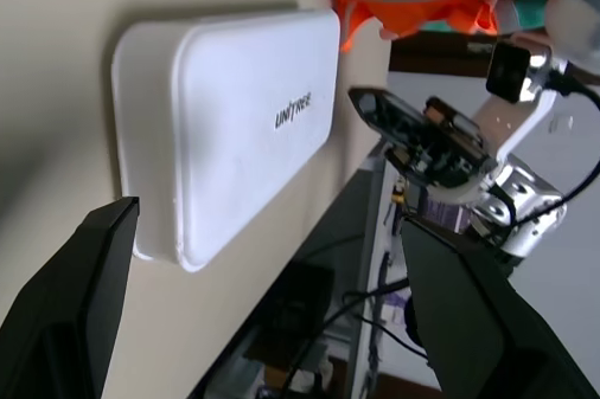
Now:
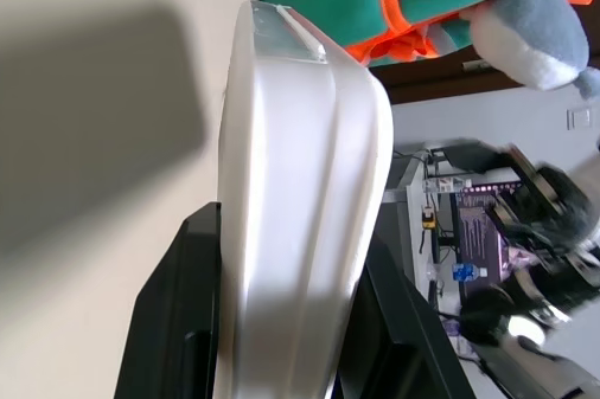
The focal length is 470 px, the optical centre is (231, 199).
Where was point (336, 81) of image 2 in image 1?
moved
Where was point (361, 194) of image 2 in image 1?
moved
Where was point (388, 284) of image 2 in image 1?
on the gripper
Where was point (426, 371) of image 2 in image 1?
on the gripper
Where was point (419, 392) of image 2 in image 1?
on the gripper
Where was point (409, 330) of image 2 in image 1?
on the gripper
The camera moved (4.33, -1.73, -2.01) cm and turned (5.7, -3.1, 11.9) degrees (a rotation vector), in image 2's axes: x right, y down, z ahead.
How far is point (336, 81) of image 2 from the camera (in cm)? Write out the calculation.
Match in image 1: it moved, so can't triangulate
Estimated depth ≈ 8.1 cm
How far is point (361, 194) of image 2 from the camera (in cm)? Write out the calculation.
Match in image 1: it moved, so can't triangulate
Estimated depth ≈ 8.4 cm
